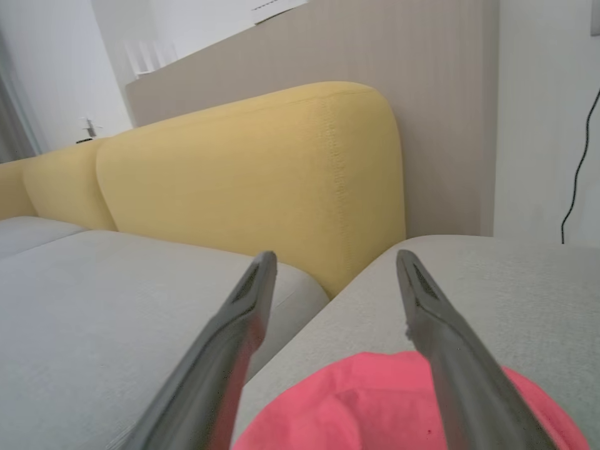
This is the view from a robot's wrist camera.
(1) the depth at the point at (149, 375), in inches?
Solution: 15.6in.
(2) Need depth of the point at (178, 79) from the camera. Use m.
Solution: 1.222m.
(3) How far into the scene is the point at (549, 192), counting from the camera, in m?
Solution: 0.807m.
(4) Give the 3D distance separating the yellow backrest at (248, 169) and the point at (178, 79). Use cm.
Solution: 77.8cm.
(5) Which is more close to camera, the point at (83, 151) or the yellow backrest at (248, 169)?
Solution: The yellow backrest at (248, 169).
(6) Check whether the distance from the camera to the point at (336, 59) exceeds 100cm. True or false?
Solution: False.
